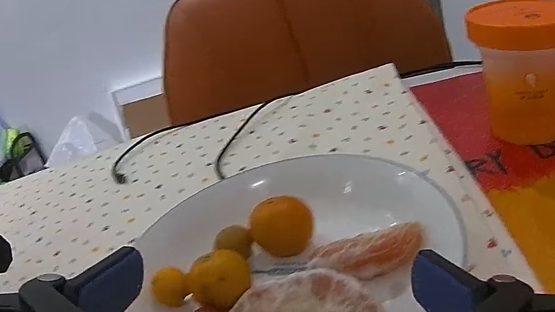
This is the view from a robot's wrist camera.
**To centre the peeled pomelo segment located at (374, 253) in the frame, would a right or left pan of the camera help?**
right

**If you extend the line from the small orange located at (280, 221) through the peeled pomelo segment beyond the peeled pomelo segment, does it keep heading right or left horizontally?**
right

